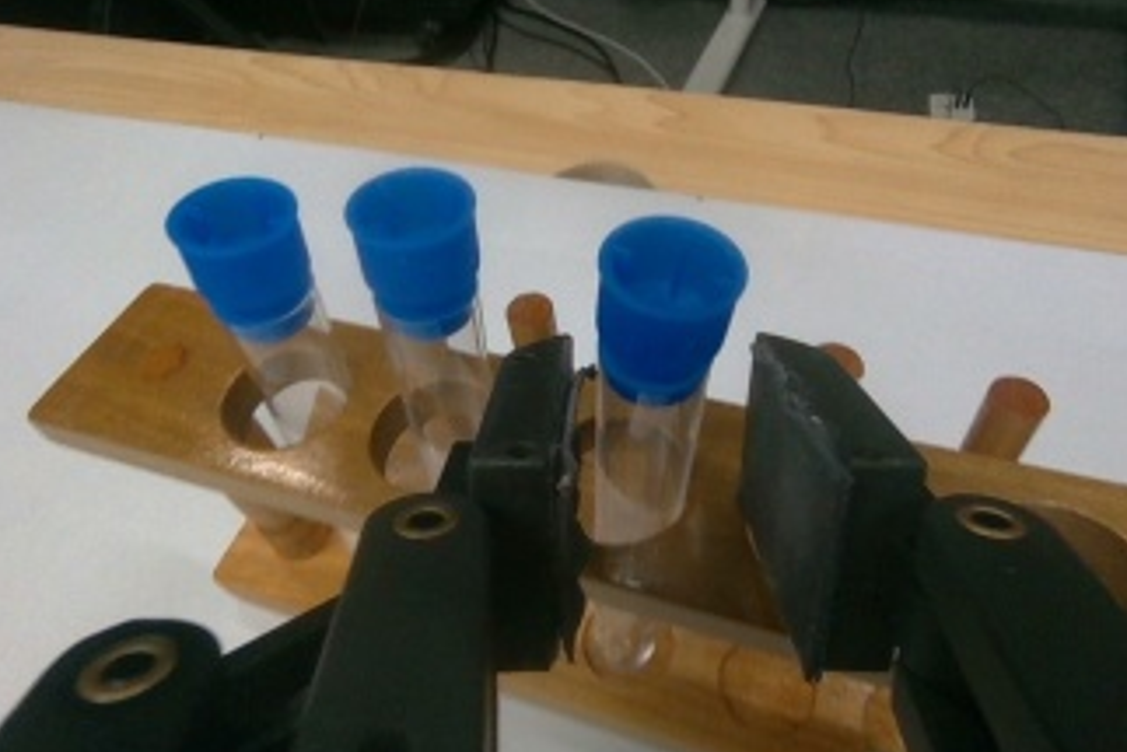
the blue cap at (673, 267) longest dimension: 2 centimetres.
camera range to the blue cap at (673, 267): 8 centimetres.
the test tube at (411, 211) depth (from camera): 10 centimetres.
